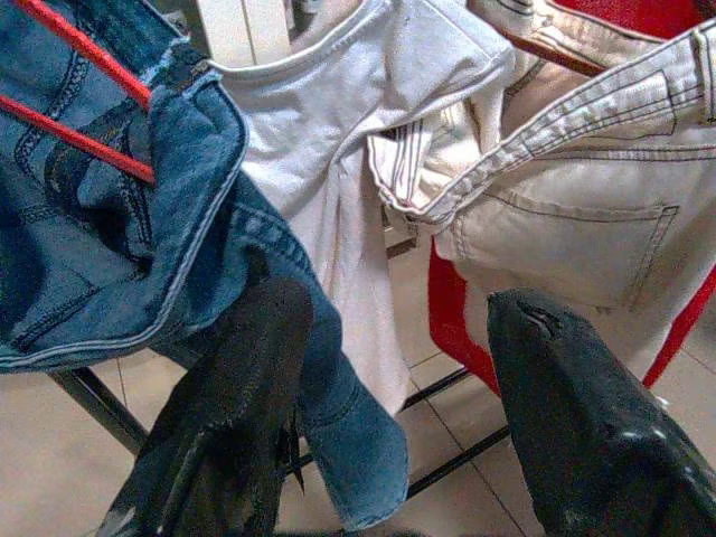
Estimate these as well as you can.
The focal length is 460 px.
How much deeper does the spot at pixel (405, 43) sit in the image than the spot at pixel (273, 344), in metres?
0.20

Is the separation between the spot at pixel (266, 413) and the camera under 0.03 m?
no

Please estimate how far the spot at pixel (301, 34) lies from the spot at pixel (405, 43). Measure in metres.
0.07

